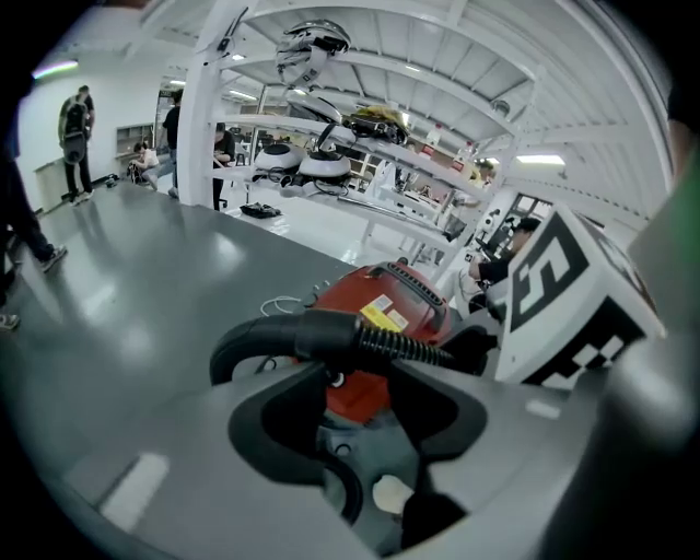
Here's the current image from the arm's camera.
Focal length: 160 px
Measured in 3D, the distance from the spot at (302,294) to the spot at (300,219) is 1.217 m.
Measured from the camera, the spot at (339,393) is 0.181 m away.
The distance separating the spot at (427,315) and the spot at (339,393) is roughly 0.169 m.
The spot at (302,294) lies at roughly 0.754 m from the camera.
